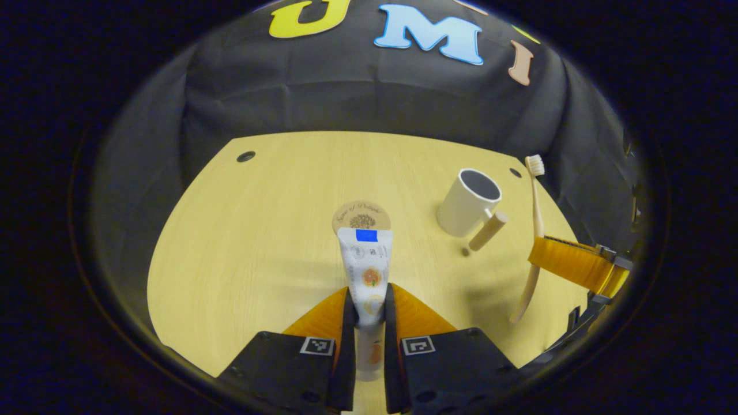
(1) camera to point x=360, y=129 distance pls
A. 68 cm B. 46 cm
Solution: A. 68 cm
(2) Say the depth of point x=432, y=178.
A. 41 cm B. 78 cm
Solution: A. 41 cm
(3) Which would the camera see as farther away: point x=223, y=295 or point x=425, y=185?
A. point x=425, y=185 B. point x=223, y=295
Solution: A. point x=425, y=185
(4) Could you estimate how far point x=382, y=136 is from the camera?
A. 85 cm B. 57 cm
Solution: B. 57 cm
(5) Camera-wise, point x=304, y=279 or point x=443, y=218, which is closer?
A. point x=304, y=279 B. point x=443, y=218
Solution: A. point x=304, y=279
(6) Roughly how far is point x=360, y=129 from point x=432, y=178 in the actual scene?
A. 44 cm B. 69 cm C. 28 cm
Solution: A. 44 cm
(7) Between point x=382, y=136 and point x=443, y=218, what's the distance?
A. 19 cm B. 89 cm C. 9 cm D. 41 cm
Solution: D. 41 cm
